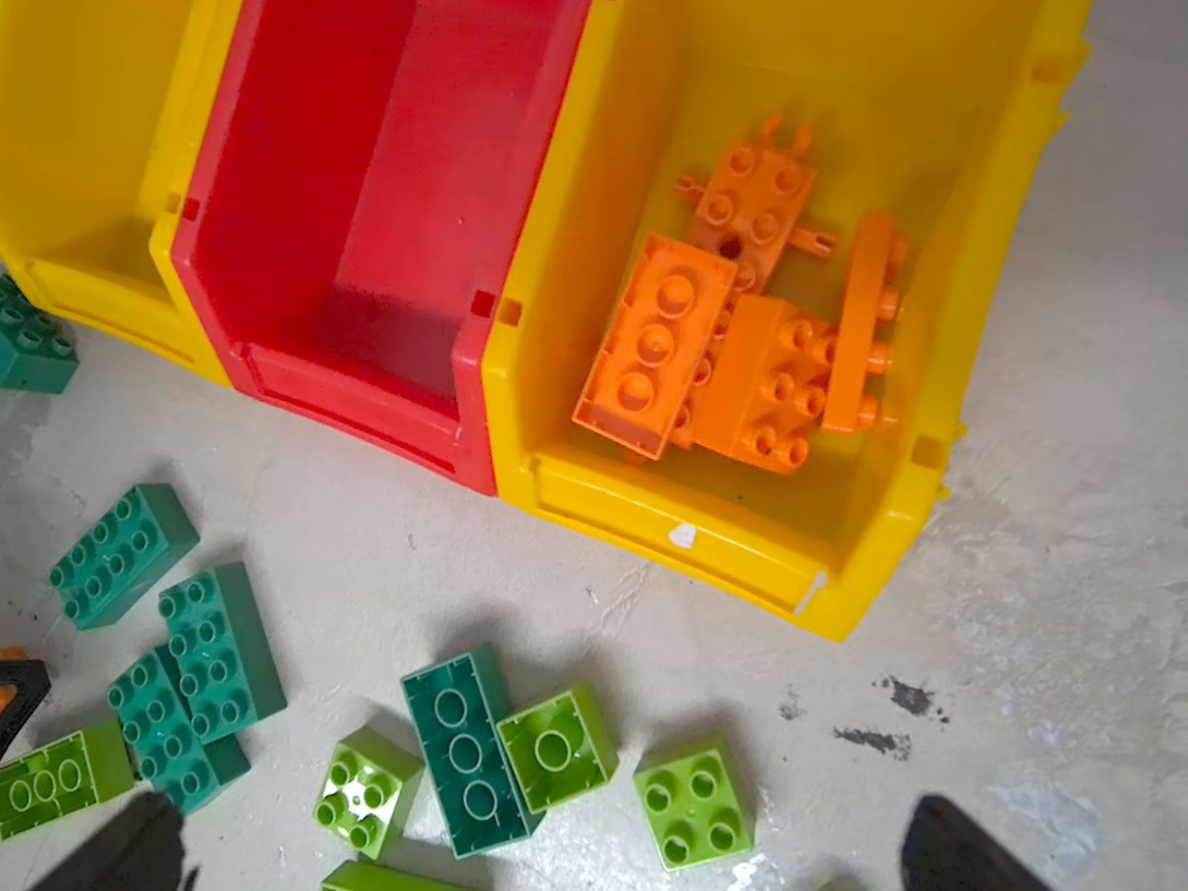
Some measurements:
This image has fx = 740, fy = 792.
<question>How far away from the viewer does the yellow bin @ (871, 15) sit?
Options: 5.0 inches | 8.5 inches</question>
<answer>8.5 inches</answer>
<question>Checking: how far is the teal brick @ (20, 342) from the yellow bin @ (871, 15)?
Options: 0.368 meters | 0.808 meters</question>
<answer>0.368 meters</answer>
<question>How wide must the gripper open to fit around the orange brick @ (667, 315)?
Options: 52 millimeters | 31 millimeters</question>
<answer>31 millimeters</answer>
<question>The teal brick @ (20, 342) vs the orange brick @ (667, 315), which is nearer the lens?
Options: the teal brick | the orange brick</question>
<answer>the orange brick</answer>
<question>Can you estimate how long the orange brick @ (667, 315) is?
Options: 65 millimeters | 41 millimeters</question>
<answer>65 millimeters</answer>
